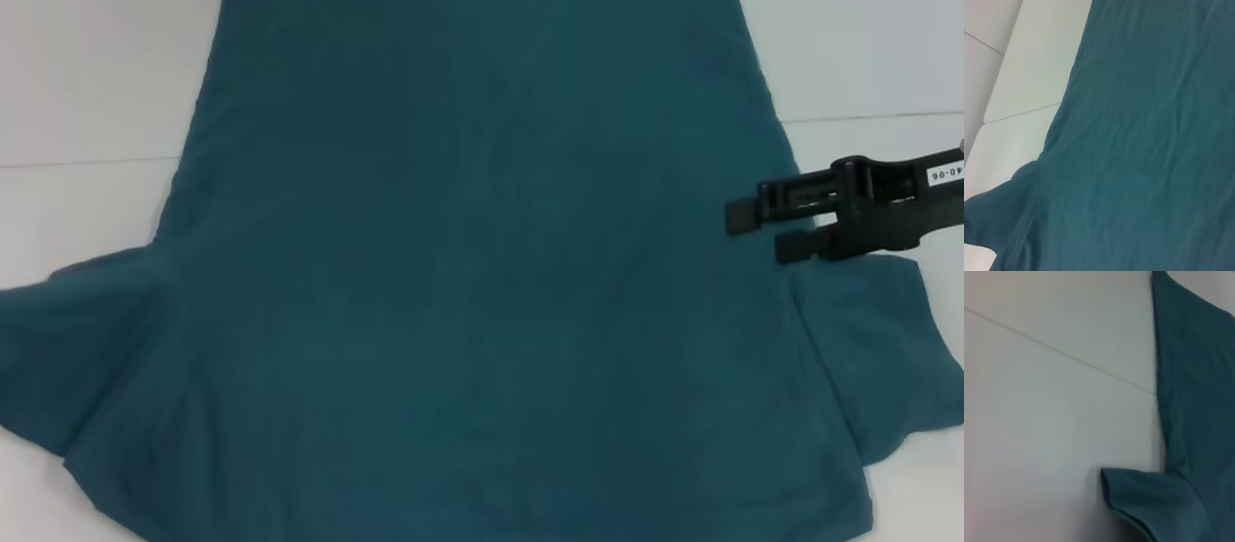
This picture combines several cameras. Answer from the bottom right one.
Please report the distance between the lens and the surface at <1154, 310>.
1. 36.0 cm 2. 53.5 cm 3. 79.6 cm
2
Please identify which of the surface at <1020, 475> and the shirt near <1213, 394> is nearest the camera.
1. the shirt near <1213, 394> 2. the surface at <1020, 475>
2
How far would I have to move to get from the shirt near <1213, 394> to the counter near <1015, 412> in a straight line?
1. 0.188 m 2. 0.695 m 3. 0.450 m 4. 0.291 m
4
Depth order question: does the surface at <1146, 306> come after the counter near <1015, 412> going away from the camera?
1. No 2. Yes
2
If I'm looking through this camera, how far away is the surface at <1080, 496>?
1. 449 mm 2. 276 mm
2
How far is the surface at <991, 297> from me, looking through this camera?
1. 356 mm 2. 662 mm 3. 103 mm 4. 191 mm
1
